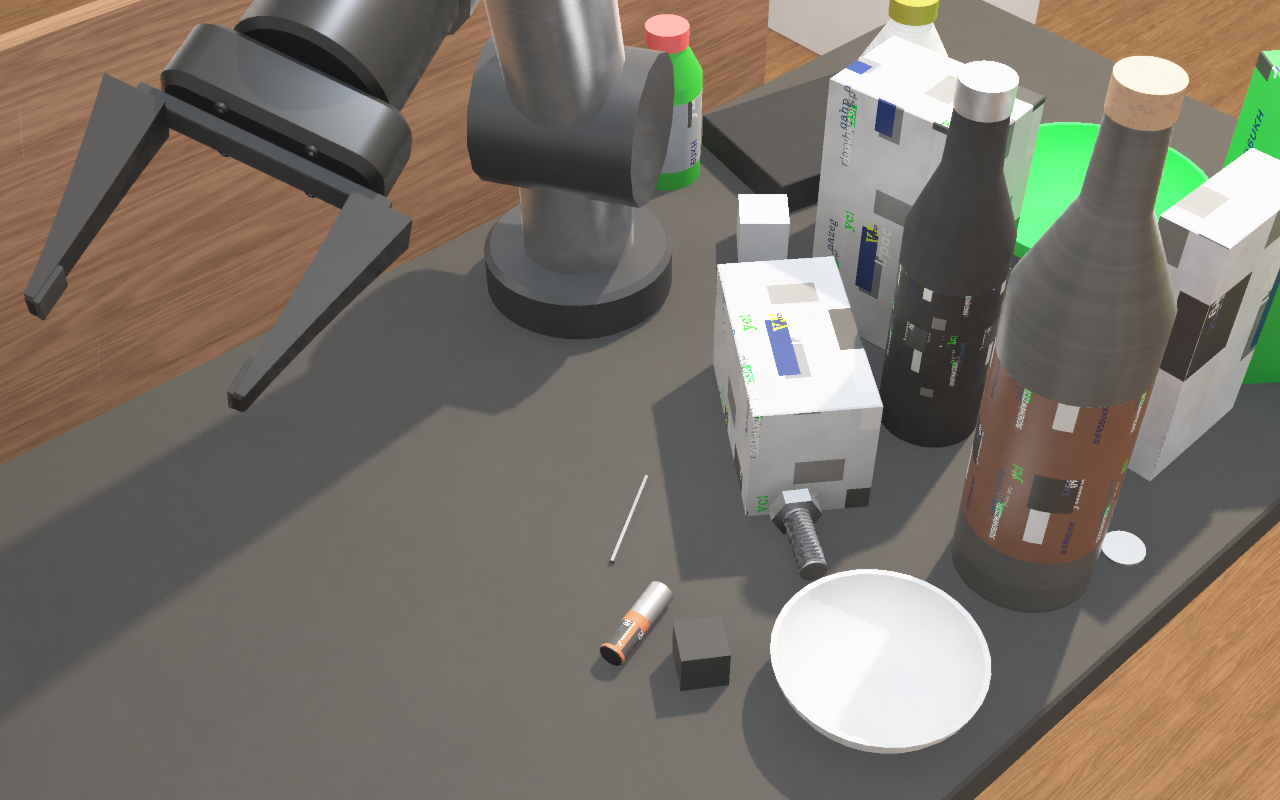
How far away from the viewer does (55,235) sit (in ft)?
1.581

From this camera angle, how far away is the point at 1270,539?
1.850m

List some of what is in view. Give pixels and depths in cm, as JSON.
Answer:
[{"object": "bottle", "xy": [1074, 363], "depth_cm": 66.2}, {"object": "coin", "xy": [1123, 548], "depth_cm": 81.1}]

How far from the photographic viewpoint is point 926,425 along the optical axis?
2.818 feet

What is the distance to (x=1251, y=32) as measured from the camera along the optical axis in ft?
9.034

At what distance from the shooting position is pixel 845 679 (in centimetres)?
74.6

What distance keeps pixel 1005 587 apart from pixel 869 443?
0.104 m

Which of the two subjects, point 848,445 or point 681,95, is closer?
point 848,445

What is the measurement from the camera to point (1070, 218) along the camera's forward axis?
2.130 ft

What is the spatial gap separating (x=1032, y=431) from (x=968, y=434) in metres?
0.177

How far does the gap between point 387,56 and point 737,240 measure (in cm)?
51.3

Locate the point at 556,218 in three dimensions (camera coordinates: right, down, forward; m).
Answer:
(-0.051, -0.111, 0.905)

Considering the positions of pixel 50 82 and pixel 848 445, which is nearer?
pixel 848 445

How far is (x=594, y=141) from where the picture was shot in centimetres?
84.8

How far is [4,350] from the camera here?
1096 mm

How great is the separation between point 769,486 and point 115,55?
56.6 centimetres

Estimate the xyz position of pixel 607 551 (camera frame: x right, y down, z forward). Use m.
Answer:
(-0.018, 0.083, 0.813)

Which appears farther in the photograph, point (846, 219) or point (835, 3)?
point (835, 3)
